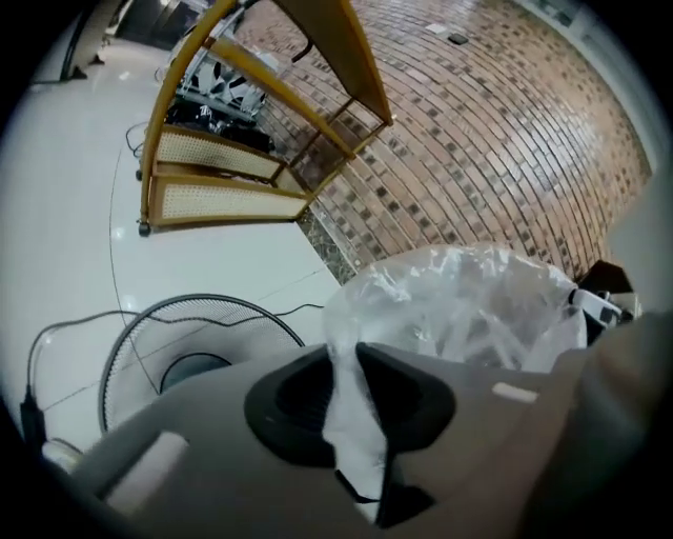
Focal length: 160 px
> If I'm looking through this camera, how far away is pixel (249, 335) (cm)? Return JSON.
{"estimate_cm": 37.3}
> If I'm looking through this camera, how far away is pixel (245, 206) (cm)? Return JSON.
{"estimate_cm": 47.6}
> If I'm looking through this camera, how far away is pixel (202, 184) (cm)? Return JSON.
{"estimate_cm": 29.2}
